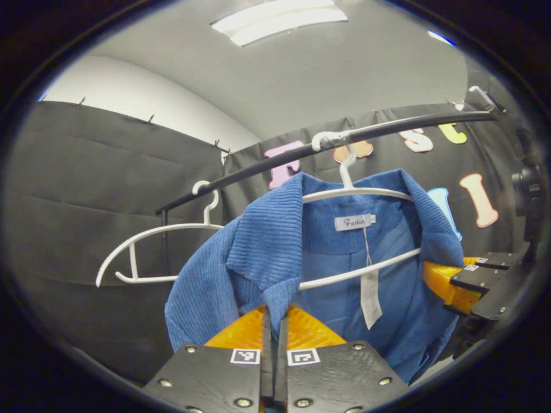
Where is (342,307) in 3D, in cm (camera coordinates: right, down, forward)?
(7.5, 12.6, 16.5)

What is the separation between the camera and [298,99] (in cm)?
209.0

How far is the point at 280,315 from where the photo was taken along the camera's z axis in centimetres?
10.6

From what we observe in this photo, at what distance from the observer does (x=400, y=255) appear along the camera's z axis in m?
0.179

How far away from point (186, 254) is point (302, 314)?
2.998ft

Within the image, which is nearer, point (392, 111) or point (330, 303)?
point (330, 303)

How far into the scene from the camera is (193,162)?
111.4 centimetres

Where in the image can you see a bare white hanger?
[154,252]

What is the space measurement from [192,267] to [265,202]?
0.091 metres

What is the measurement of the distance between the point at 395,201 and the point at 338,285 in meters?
0.140

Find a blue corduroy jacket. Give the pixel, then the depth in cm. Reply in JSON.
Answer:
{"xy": [263, 246], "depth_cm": 13.8}

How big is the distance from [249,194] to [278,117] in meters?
1.967

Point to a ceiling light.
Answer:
[278, 20]

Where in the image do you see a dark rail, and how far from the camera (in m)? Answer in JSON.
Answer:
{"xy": [395, 123], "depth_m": 0.174}

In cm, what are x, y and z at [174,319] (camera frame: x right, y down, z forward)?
(-9.0, 11.5, 11.6)

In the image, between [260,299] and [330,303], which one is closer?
[260,299]

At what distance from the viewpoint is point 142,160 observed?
2.650 ft

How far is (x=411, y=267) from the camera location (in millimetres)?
173

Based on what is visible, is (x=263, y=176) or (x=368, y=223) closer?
(x=368, y=223)

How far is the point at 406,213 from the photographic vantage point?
0.202m

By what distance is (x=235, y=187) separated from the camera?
45.68 inches
